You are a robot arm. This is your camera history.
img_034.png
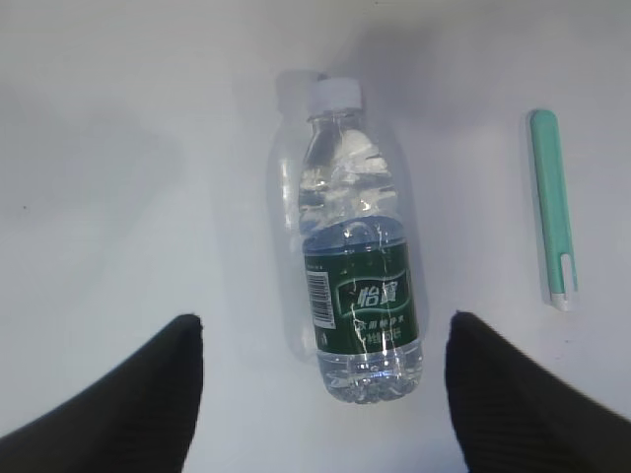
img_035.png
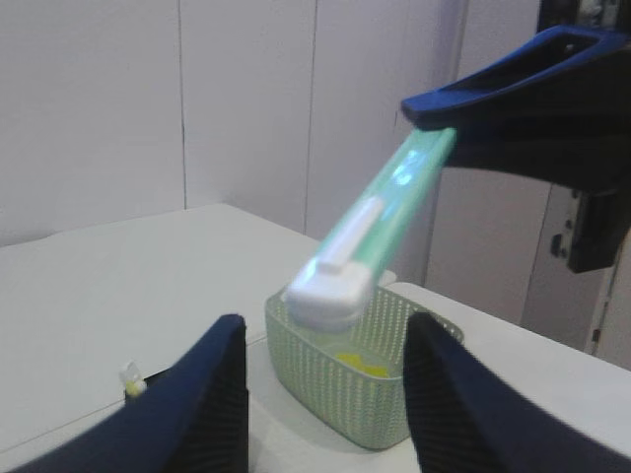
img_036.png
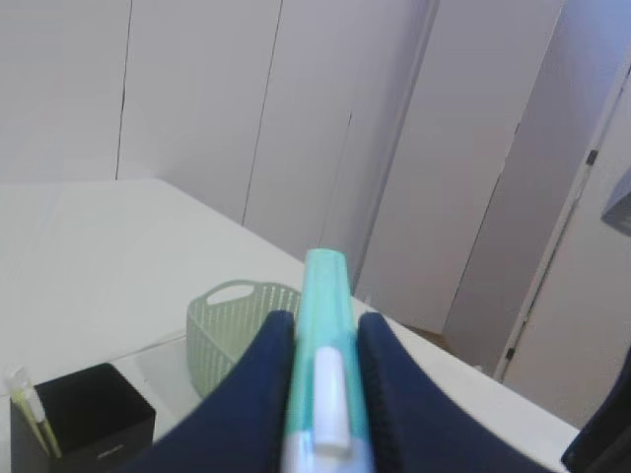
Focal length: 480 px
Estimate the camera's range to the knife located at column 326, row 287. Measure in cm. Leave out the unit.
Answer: 12.7
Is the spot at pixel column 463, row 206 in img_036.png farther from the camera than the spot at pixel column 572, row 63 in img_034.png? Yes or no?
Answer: yes
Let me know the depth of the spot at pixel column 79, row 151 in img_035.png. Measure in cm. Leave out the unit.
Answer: 100.0
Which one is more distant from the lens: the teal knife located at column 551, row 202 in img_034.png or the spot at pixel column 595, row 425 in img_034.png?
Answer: teal knife located at column 551, row 202 in img_034.png
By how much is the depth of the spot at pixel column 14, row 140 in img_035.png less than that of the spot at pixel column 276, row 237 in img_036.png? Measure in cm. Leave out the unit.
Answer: 65.2
